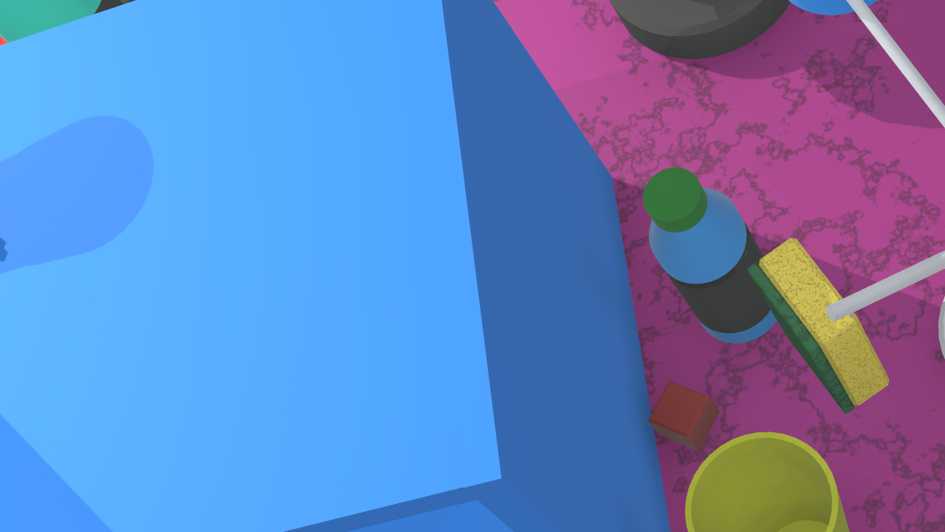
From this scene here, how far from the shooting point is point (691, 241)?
1019 millimetres

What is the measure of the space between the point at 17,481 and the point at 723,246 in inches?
14.55

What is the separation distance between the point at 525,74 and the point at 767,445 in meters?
0.228

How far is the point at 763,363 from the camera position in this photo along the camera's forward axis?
1.105 m

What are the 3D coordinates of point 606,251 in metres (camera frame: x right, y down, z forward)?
(0.074, -0.008, 1.118)

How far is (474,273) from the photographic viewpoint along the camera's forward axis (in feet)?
2.809

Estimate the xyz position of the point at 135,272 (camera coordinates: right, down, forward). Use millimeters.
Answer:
(-154, 3, 923)

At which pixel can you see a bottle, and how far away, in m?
[706, 255], 1.026 m

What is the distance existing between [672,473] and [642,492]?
0.185 ft

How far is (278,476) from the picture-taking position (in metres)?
0.851

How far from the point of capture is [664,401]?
1.089m

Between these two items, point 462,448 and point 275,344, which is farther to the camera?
point 275,344

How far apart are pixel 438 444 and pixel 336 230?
0.118m

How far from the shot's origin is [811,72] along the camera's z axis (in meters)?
1.169

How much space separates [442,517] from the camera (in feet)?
3.670

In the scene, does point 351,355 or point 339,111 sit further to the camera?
point 339,111

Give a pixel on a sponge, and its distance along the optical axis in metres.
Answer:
(813,328), 0.939 metres

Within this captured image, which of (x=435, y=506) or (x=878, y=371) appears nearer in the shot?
(x=435, y=506)

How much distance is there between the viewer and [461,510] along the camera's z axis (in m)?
1.116
